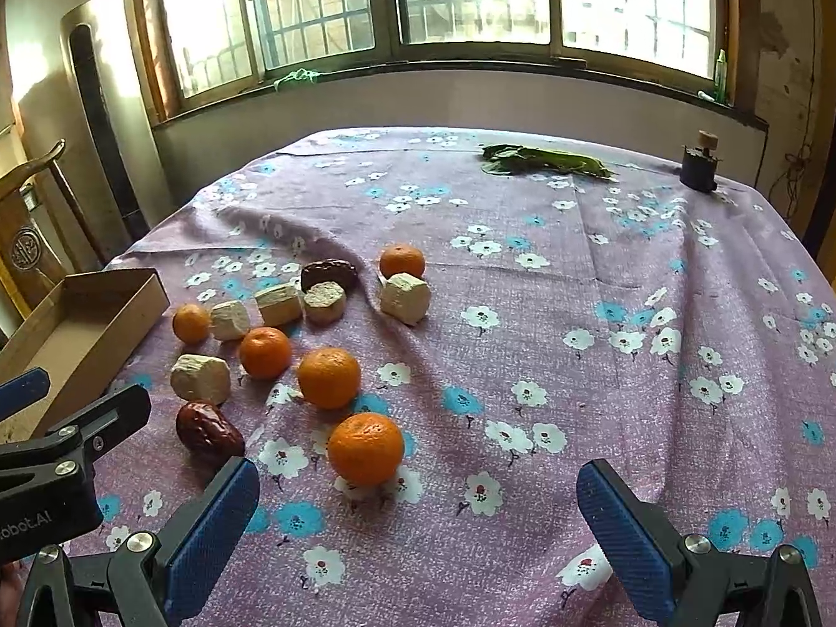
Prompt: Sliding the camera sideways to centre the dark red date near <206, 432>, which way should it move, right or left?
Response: left

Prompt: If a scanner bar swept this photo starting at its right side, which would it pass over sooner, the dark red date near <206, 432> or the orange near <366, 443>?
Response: the orange

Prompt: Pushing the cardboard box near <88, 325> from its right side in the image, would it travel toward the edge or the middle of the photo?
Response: the edge

